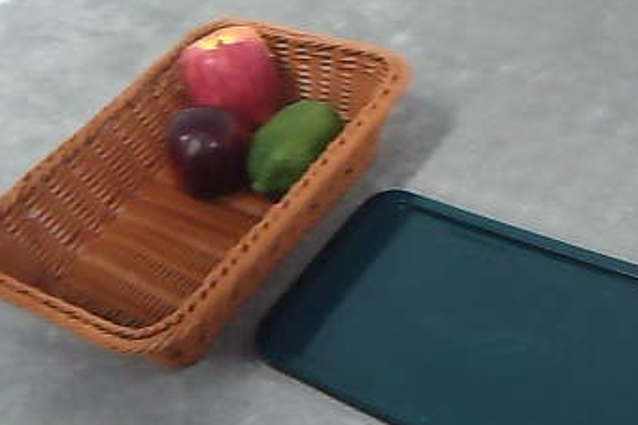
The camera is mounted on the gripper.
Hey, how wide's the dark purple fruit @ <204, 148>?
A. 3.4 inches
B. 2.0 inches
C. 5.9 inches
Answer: B
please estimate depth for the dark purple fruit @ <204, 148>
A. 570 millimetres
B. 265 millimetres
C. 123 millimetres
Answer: A
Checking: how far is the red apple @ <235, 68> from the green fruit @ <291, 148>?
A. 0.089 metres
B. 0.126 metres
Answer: A
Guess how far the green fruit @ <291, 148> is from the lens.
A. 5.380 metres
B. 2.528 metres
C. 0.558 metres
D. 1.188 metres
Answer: C
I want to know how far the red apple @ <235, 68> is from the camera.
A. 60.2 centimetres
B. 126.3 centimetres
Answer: A
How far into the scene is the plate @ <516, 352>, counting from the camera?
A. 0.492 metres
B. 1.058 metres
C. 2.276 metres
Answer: A
